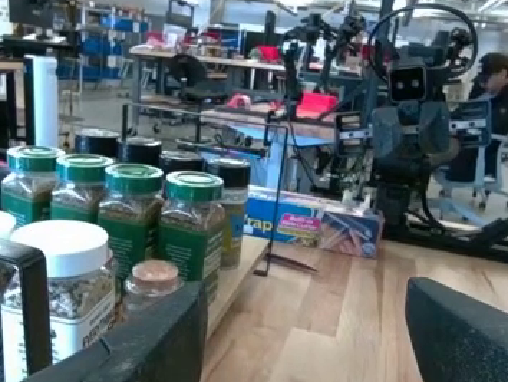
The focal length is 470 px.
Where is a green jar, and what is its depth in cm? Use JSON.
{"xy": [78, 194], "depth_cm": 36.5}
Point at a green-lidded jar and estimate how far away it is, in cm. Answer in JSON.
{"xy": [29, 184], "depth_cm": 37.2}
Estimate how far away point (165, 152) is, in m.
0.45
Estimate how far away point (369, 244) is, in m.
0.67
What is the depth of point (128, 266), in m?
0.36
